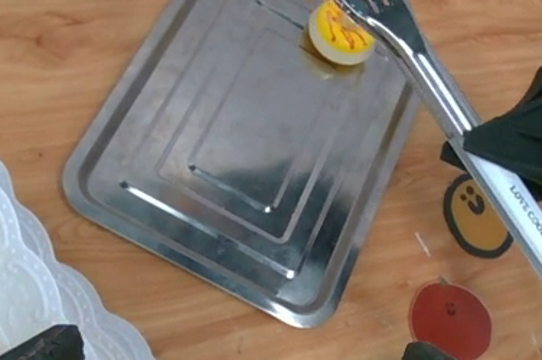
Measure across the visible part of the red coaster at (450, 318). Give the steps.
Actual size ≈ 8.4 cm
Opposite edges: (414, 301), (491, 338)
Size in the image = √((491 - 414)² + (338 - 301)²) = 85 px
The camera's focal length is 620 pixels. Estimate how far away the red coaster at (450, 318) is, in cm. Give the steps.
Distance = focal length × actual size / size in the image = 620 × 8.4 / 85 = 61.3 cm
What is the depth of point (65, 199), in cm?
51.2
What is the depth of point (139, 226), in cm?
52.0
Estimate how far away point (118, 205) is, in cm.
52.1
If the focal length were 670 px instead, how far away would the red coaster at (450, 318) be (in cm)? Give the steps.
Distance = focal length × actual size / size in the image = 670 × 8.4 / 85 = 66.2 cm
